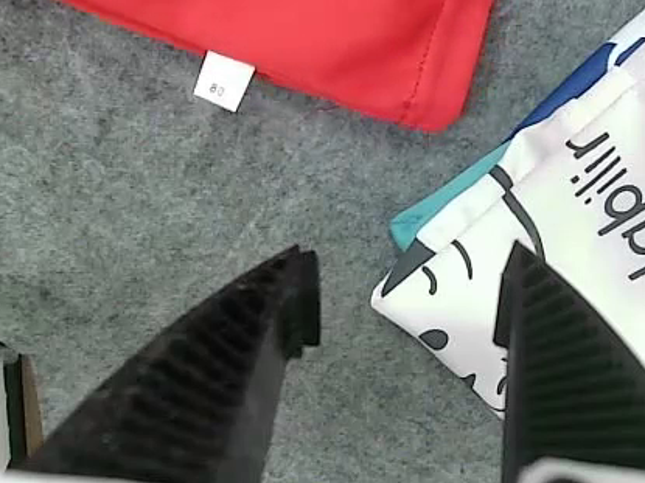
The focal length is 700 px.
A gripper closing on the white label near 224,79 needs an opening of about 1.5 cm.
The depth at the white label near 224,79 is 22.7 cm.
